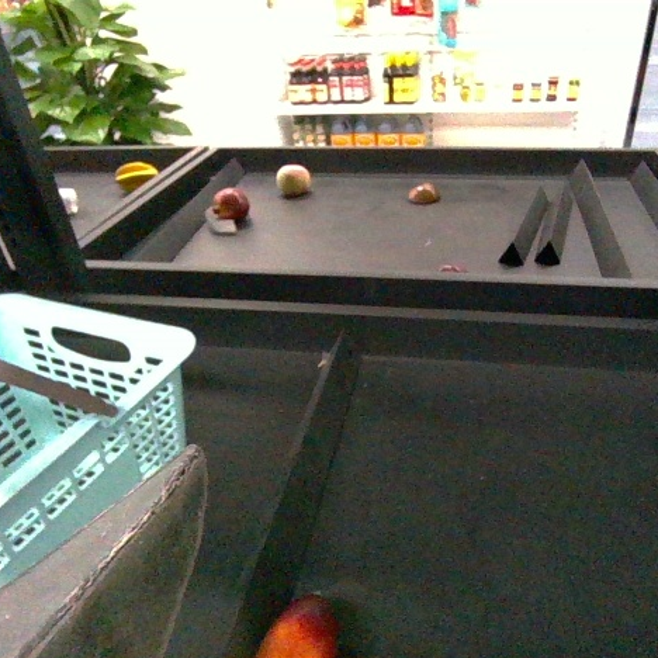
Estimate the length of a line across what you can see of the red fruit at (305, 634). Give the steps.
Actual size ≈ 5.7 cm
Opposite edges: (266, 634), (336, 634)
Apparent size = 336 − 266 = 70 px
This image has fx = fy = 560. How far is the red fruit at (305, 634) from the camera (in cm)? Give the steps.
Depth = focal length × actual size ÷ apparent size = 560 × 5.7 ÷ 70 = 45.6 cm
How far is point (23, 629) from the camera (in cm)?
6.0
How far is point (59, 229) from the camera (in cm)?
89.4
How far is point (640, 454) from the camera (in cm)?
66.0
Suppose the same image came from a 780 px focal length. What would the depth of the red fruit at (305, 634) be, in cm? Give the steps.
Depth = focal length × actual size ÷ apparent size = 780 × 5.7 ÷ 70 = 63.5 cm
